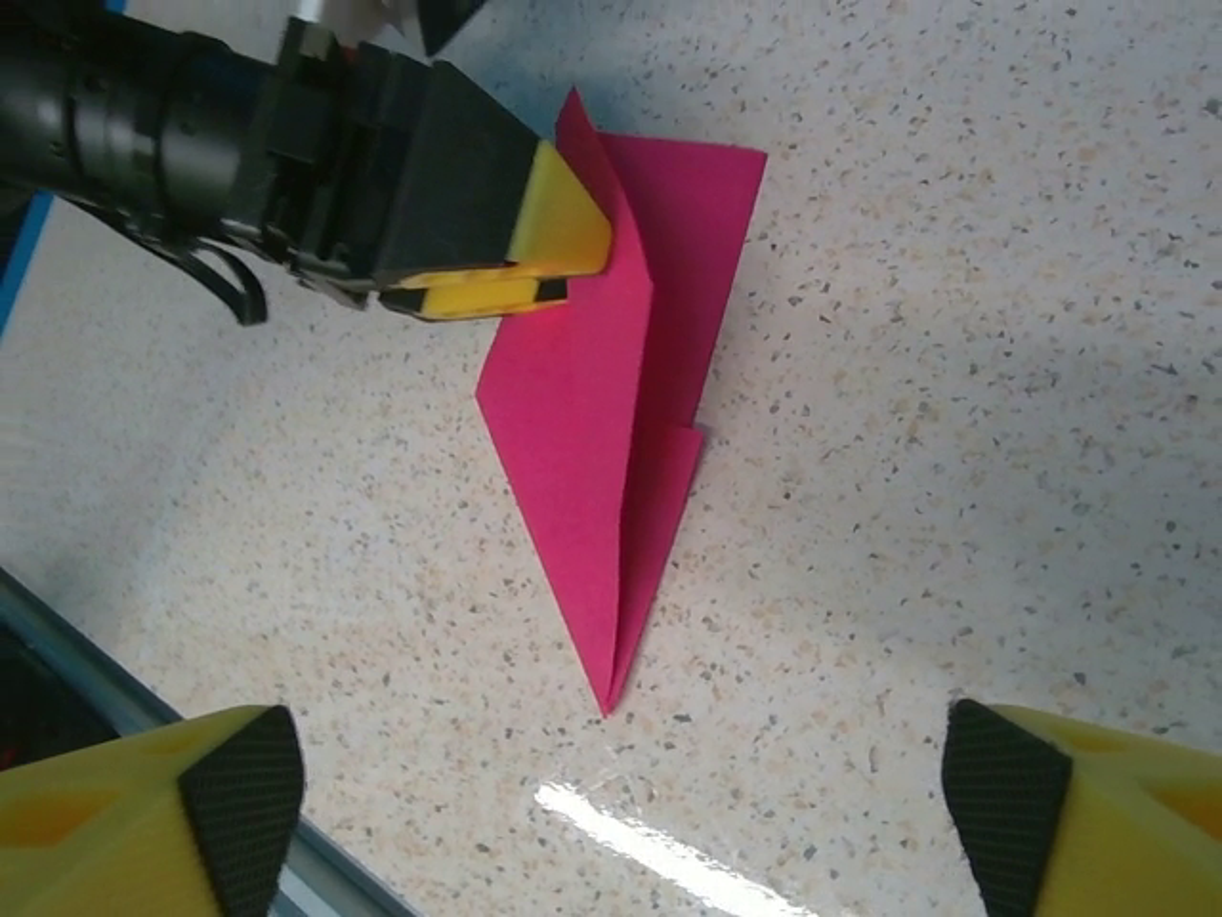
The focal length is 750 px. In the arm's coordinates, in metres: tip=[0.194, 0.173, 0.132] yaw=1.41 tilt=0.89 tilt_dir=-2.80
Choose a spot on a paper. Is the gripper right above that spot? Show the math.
Paper: at (592, 383)
Spot straight below the gripper: (867, 713)
Offset right in the image ≈ -0.072 m
Offset up in the image ≈ 0.103 m
Image right, in the arm's axes = (cos(yaw), sin(yaw)) = (cos(1.41), sin(1.41)) = (0.160, 0.987)
Image up, in the arm's axes = (-sin(yaw), cos(yaw)) = (-0.987, 0.160)
Move = offset right × image right + offset up × image up = -0.072 × (0.160, 0.987) + 0.103 × (-0.987, 0.160) = (-0.113, -0.055) m
Target = tip + move = (0.194, 0.173) + (-0.113, -0.055) = (0.081, 0.118) m
Length of the move = √((-0.113)² + (-0.055)²) = 0.126 m
Lined up (within 0.02 m)? 0.126 ≥ 0.02, so no
